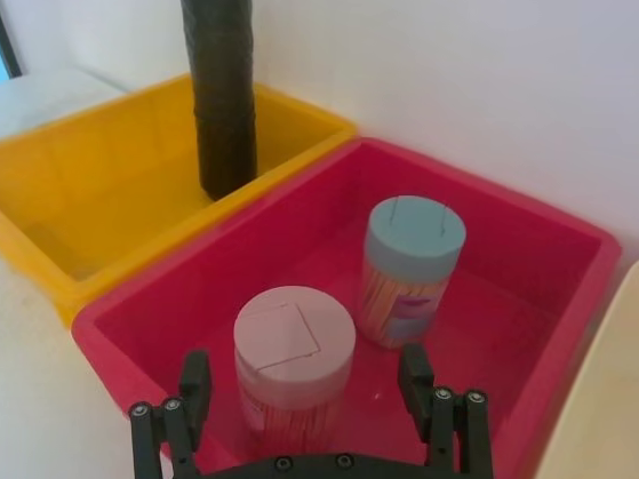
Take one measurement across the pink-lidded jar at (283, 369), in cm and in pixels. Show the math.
Real span ≈ 4.4 cm
Edge pixels: (238, 372), (350, 367)
Span in pixels = √((350 - 238)² + (372 - 367)²) = 112 px
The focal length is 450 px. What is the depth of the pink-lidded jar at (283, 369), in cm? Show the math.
Depth = focal length × real span / span in pixels = 450 × 4.4 / 112 = 17.7 cm
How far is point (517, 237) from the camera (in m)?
0.275
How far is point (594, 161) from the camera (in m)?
0.249
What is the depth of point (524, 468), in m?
0.156
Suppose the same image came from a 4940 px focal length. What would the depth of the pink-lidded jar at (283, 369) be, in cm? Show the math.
Depth = focal length × real span / span in pixels = 4940 × 4.4 / 112 = 194.1 cm
